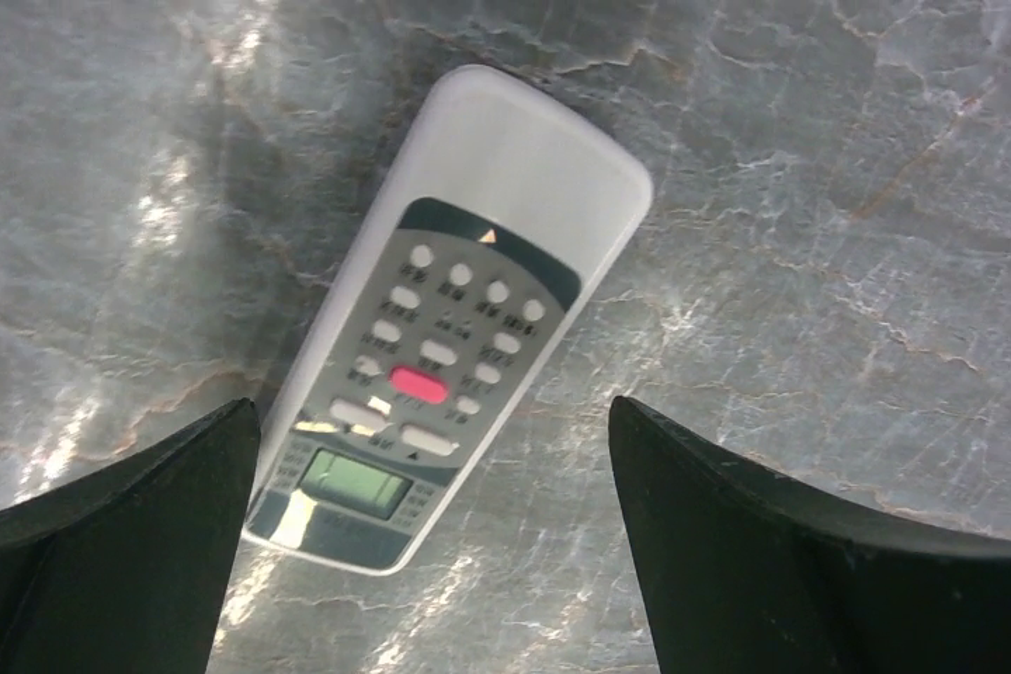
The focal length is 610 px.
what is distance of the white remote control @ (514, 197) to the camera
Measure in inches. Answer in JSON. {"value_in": 5.1}
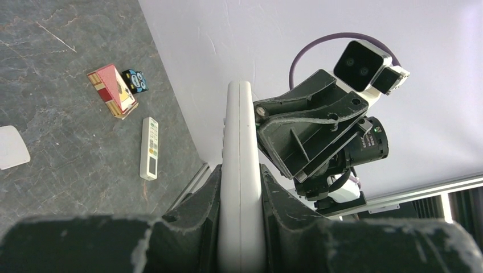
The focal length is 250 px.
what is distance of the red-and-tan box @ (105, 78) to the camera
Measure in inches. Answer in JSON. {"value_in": 18.3}
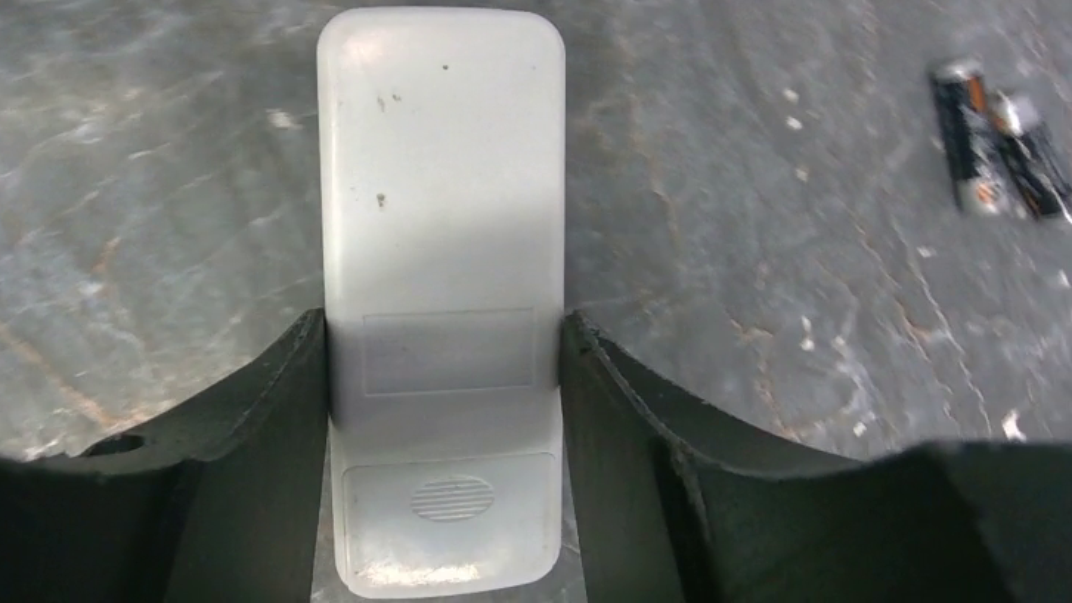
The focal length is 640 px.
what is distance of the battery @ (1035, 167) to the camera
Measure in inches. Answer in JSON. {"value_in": 6.9}
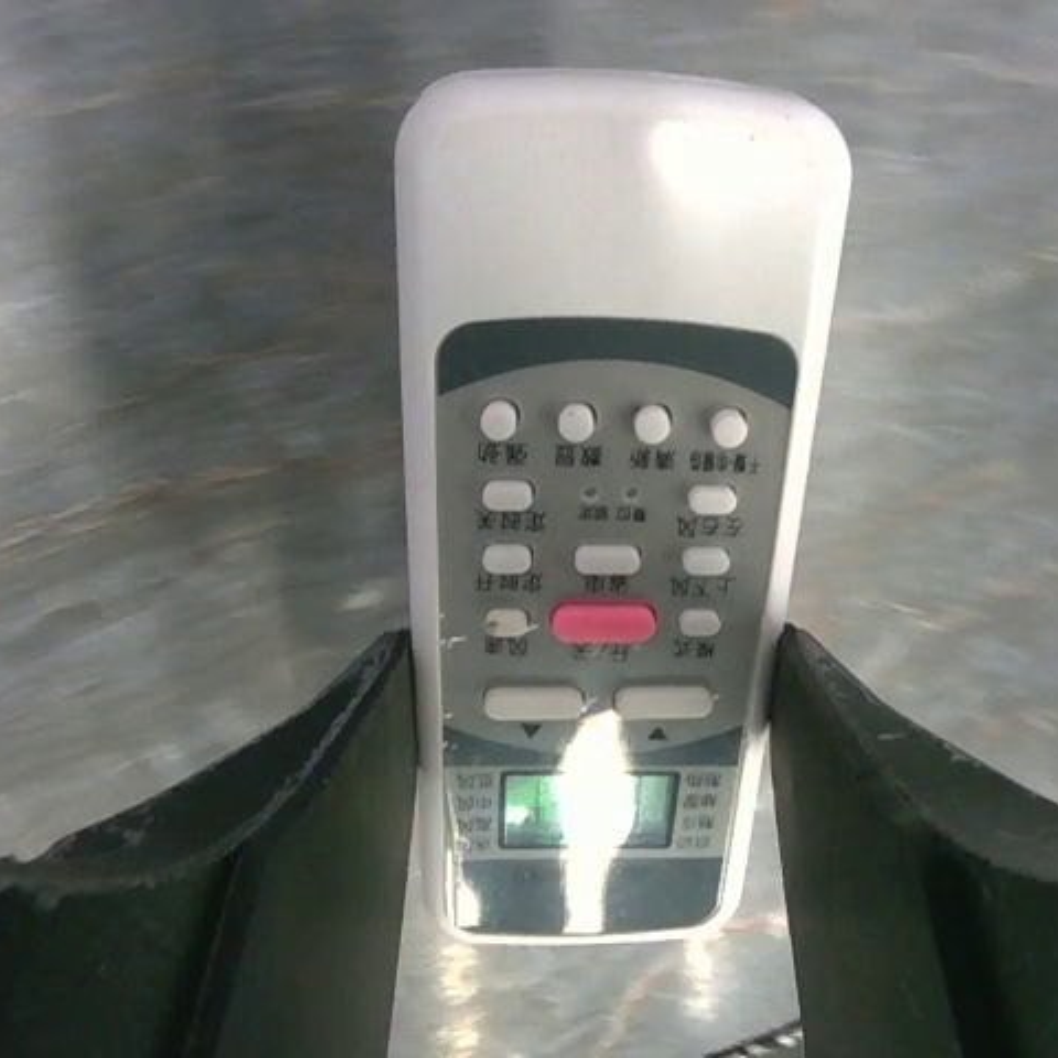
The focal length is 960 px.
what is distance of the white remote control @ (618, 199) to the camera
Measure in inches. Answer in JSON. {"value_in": 4.3}
